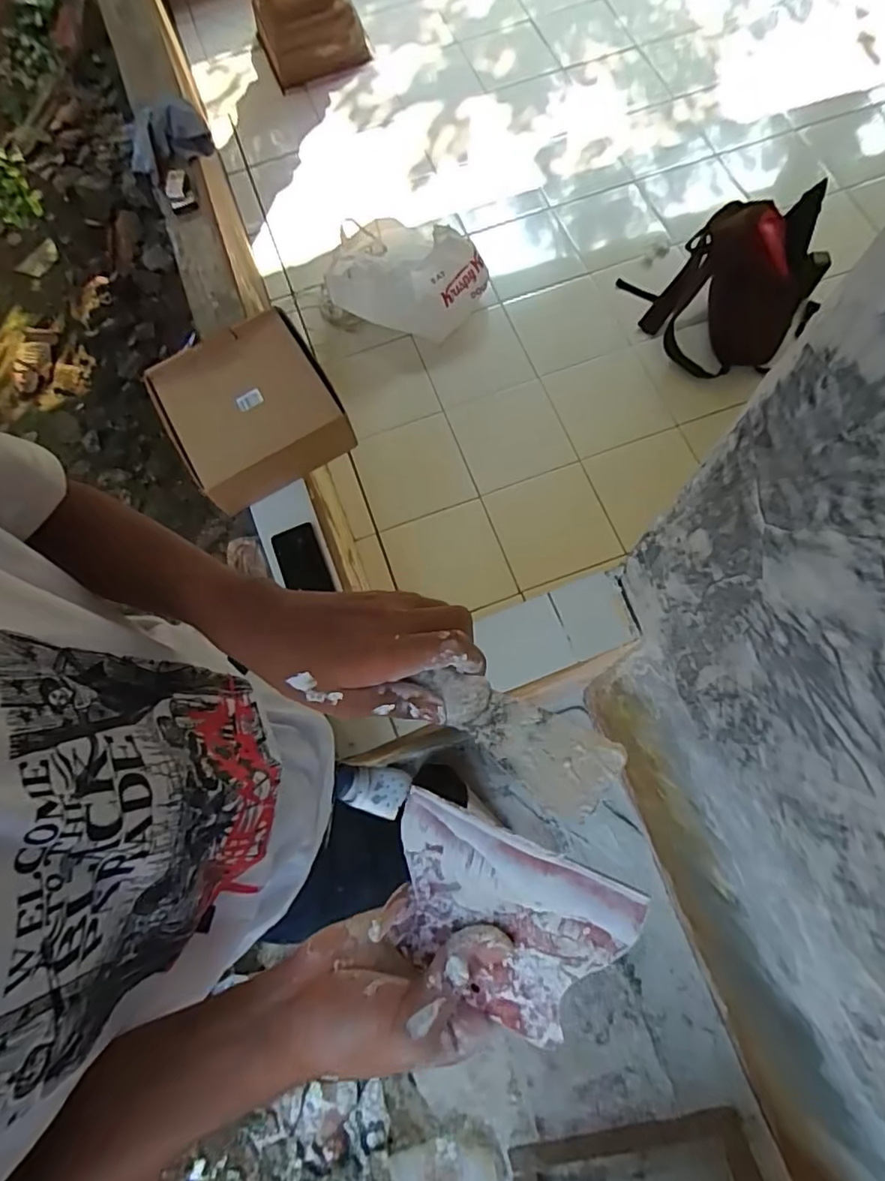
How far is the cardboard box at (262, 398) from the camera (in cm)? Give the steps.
Edges: (212, 336), (291, 484)
Physical size ~ 29.3 cm
Apparent size = sqrt((291 - 212)**2 + (484 - 336)**2) = 168 px
Focal length ~ 580 px
Distance = focal length * physical size / apparent size = 580 * 29.3 / 168 = 101.2 cm
